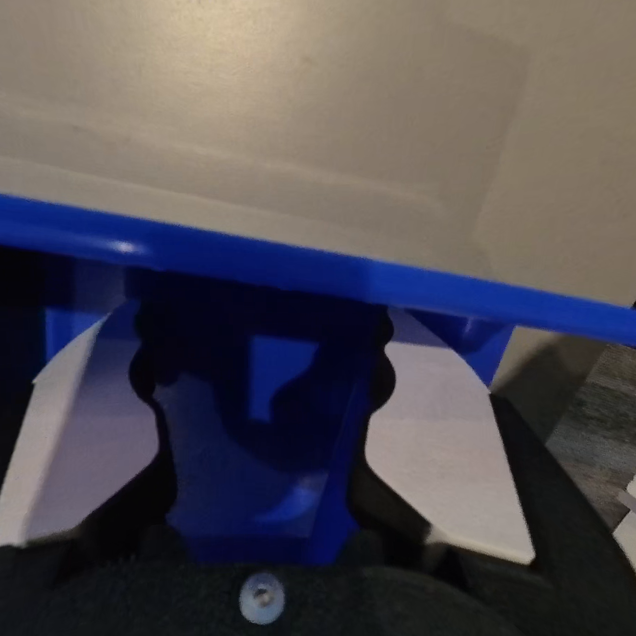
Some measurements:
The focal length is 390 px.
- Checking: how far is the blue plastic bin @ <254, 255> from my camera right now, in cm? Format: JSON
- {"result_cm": 4.7}
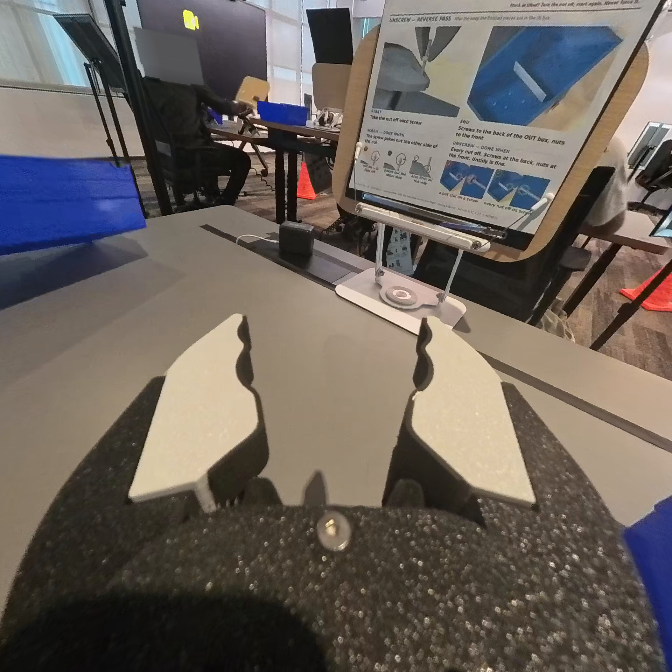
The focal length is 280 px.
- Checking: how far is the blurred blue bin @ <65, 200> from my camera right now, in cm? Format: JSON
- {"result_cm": 41.4}
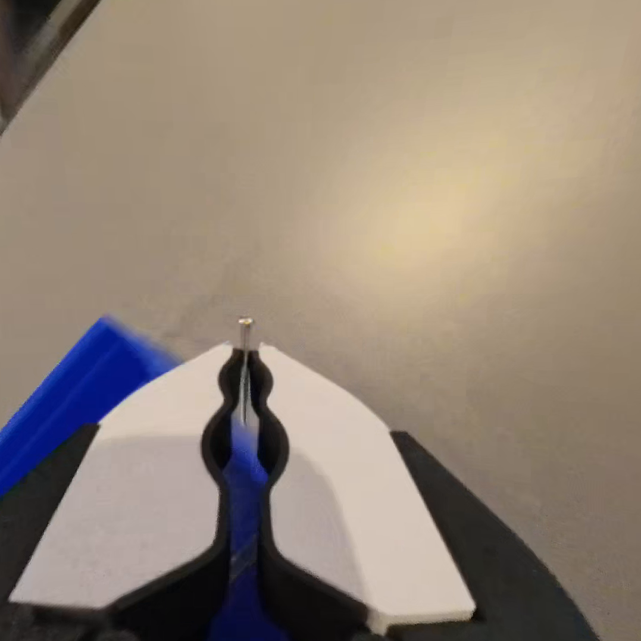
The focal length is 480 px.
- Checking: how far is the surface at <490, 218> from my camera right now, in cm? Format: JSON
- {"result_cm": 33.9}
